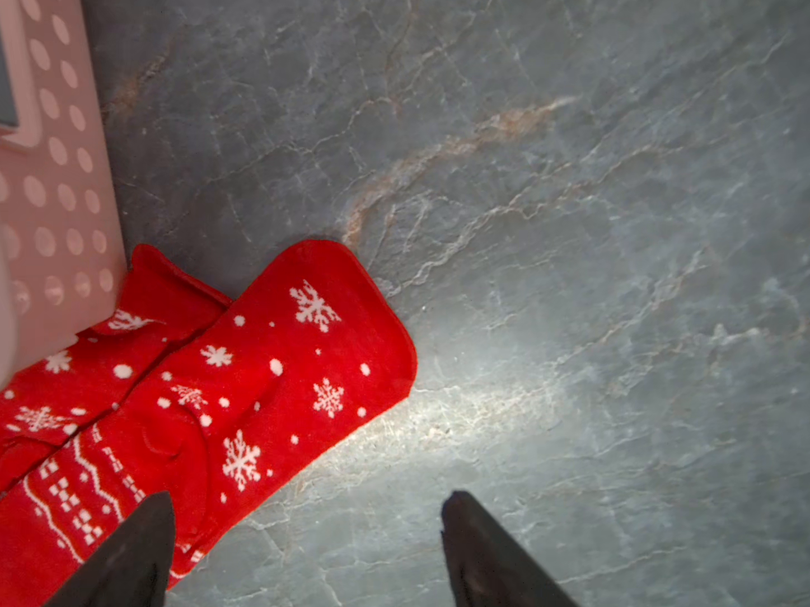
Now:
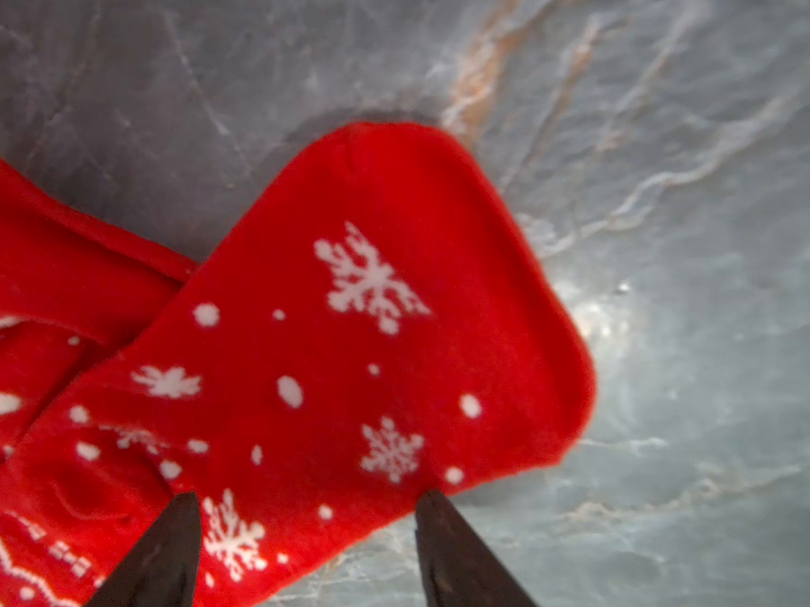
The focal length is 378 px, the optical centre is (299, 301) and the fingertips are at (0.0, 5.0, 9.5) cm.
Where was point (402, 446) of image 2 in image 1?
[333, 394]
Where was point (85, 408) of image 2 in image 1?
[170, 372]
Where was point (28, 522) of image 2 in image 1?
[114, 458]
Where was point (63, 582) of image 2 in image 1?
[128, 504]
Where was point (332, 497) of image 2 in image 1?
[297, 429]
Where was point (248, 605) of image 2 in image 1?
[248, 512]
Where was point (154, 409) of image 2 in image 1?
[205, 375]
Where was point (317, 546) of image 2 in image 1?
[289, 463]
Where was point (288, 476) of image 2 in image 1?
[273, 417]
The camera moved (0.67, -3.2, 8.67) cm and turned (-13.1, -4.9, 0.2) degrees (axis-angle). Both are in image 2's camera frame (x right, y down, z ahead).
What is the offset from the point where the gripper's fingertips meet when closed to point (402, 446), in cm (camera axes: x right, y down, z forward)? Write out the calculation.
In image 1: (333, 394)
Lens distortion: small
Without the rotation = (333, 394) rotated by (13.1, 4.9, -0.2) degrees = (365, 306)
Parallax in y = 306 − 446 = -140 px
Pixels from centre = 306 − 301 = 5 px
Depth = (focal length × move down − pixels from centre × move ahead) ÷ parallax = (378 × (-3.2) − 5 × 8.67) ÷ (-140) = (-1209.6 − 43.35) ÷ (-140) = -1252.95 ÷ (-140) = 8.9 cm
Right of the camera ≈ 2.4 cm
Down from the camera ≈ 3.2 cm
Offset = (right, down, depth) − fingertips = (2.4, 3.2, 8.9) − (0.0, 5.0, 9.5) = (2.4, -1.8, -0.6) cm
Between the fingers? no
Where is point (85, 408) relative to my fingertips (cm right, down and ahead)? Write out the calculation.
In image 1: (170, 372)
Lens distortion: small
Without the rotation = (170, 372) rotated by (13.1, 4.9, -0.2) degrees = (207, 284)
Parallax in y = 284 − 408 = -124 px
Pixels from centre = 284 − 301 = -17 px
Depth = (focal length × move down − pixels from centre × move ahead) ÷ parallax = (378 × (-3.2) − (-17) × 8.67) ÷ (-124) = (-1209.6 − (-147.39)) ÷ (-124) = -1062.21 ÷ (-124) = 8.6 cm
Right of the camera = (x − centre x) × depth ÷ focal length = (85 − 299) × 8.6 ÷ 378 = -4.9 cm
Down from the camera = (y − centre y) × depth ÷ focal length = (408 − 301) × 8.6 ÷ 378 = 2.4 cm
Offset = (right, down, depth) − fingertips = (-4.9, 2.4, 8.6) − (0.0, 5.0, 9.5) = (-4.9, -2.6, -0.9) cm
Between the fingers? no
